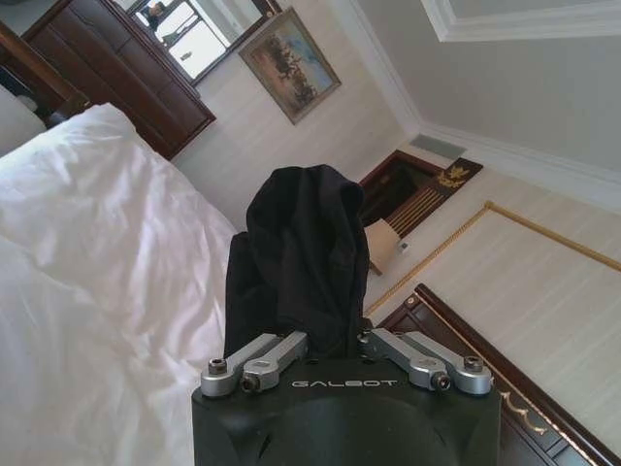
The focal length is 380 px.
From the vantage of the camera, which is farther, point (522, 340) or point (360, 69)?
point (360, 69)

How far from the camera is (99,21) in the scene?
2485 mm

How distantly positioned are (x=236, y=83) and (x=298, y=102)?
0.59 meters

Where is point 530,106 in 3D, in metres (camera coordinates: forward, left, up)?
(2.542, -1.463, 0.885)

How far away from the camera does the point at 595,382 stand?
5.813ft

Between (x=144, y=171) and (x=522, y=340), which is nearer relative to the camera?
(x=144, y=171)

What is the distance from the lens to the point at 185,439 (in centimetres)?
48.6

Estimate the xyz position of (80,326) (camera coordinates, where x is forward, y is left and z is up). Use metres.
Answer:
(0.453, 0.276, -0.105)

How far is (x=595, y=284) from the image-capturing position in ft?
6.72

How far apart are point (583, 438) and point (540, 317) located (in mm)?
635

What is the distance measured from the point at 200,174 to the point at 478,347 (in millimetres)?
2739

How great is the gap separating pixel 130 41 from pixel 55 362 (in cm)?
281.4

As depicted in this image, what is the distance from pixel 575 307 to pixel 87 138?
233.7 cm

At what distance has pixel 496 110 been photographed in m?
2.88

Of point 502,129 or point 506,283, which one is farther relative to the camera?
point 502,129

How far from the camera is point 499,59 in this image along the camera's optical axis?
8.034 feet

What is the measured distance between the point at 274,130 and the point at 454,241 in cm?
194.3

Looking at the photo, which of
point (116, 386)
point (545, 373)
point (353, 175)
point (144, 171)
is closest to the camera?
point (116, 386)

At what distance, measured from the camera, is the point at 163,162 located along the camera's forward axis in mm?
1491

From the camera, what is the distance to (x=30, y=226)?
1.647 ft

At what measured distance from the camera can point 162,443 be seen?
0.46m

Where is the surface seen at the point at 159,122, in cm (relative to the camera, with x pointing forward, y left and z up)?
(284.7, 113.5, 86.3)

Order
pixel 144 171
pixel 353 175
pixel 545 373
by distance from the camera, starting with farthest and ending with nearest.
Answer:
pixel 353 175 → pixel 545 373 → pixel 144 171
